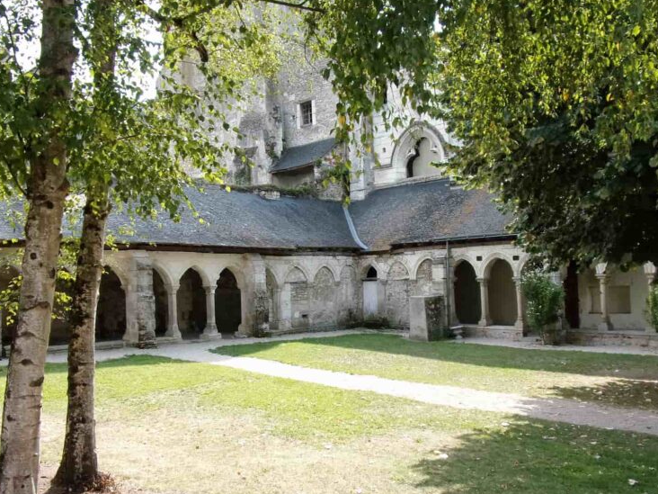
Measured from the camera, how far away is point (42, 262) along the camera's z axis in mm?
4500

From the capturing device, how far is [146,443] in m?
7.79

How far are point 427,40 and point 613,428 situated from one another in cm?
653

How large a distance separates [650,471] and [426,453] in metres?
2.32

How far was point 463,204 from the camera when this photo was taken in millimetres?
24104

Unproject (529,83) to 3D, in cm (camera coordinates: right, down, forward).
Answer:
(246, -201, 786)

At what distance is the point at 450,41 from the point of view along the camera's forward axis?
6.14 meters

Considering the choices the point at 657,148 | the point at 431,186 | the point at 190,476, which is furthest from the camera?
the point at 431,186

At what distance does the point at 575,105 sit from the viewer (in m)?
8.74

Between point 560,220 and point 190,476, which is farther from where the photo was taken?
point 560,220

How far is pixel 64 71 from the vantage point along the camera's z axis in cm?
461

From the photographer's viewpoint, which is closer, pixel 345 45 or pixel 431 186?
pixel 345 45

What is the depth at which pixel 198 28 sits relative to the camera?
6.33 metres

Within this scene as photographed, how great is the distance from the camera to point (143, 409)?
9.86 meters

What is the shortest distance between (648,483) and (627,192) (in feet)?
14.4

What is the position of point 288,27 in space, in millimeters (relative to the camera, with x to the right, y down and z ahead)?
(-630, -3390, 9783)

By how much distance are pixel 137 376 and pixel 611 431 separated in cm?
924

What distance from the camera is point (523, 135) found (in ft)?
30.0

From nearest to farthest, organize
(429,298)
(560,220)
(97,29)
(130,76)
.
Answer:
(97,29)
(130,76)
(560,220)
(429,298)

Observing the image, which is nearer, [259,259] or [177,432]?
[177,432]

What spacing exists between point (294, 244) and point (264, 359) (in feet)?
26.2

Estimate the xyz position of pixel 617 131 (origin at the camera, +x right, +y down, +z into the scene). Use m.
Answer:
(3.62, -1.44, 8.06)

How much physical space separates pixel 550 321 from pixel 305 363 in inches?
327
